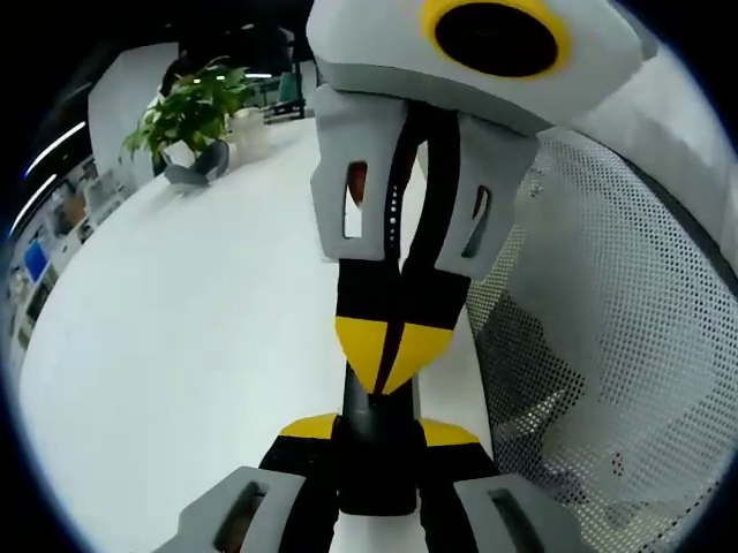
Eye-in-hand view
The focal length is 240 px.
- what depth is the black remote control located at (x=376, y=455) at
Give it in cm. Number only.
= 9.5
- For pixel (x=316, y=234) and pixel (x=285, y=100), whose distance to the camera is larger?
= pixel (x=285, y=100)
- Measure how much further back pixel (x=245, y=350) is relative to pixel (x=283, y=402). Give it in cm. Number only.
= 2.1
- Tell me the distance from the camera to pixel (x=232, y=326). Give it in cm. Number only.
= 16.0
- is pixel (x=477, y=398) more distant from the lens than pixel (x=514, y=159)
Answer yes or no.
= Yes.
